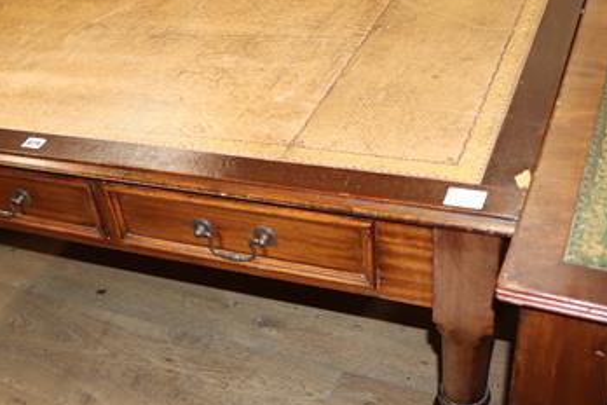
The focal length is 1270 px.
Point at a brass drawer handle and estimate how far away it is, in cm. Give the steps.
Location: (253, 243)
Edge pixels: (194, 234), (274, 245)
Apparent span = sqrt((274 - 194)**2 + (245 - 234)**2) = 81 px
Actual span ~ 11.7 cm
Depth = focal length * actual span / apparent span = 1270 * 11.7 / 81 = 183.4 cm
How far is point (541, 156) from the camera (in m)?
1.668
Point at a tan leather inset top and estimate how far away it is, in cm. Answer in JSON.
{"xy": [199, 44], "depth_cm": 209.8}
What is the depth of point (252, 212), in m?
1.819
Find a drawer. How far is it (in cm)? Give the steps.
Location: (246, 234)
Edge pixels: (110, 206), (372, 259)
Apparent span = sqrt((372 - 110)**2 + (259 - 206)**2) = 267 px
Actual span ~ 39.2 cm
Depth = focal length * actual span / apparent span = 1270 * 39.2 / 267 = 186.5 cm
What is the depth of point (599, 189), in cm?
160.7
